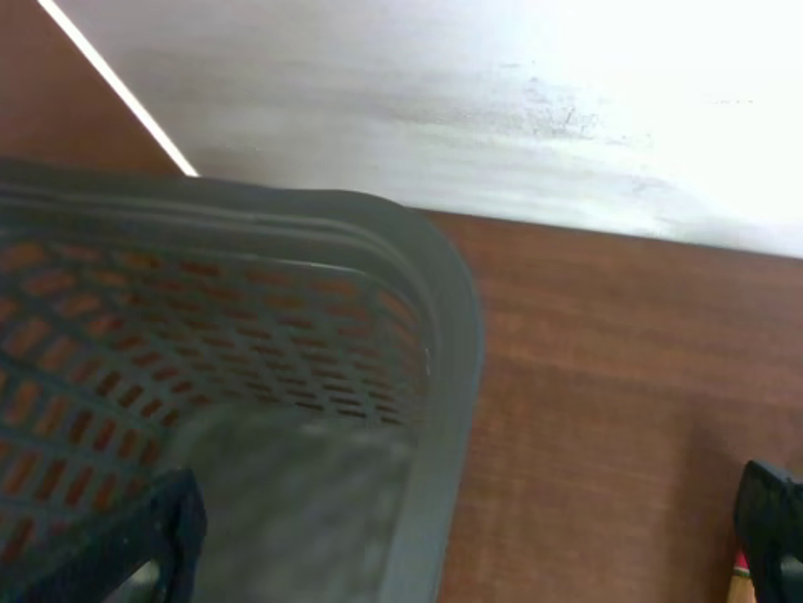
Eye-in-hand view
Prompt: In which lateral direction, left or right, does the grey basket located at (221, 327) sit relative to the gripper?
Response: The grey basket? left.

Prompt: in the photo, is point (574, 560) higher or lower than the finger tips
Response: In the photo, point (574, 560) appears lower than the finger tips.

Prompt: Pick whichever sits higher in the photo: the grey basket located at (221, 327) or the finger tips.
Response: In the photo, the grey basket located at (221, 327) appears higher than the finger tips.

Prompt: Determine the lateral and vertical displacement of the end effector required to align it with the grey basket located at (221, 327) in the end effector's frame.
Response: It's 152 mm left and 85 mm down in the gripper's frame.

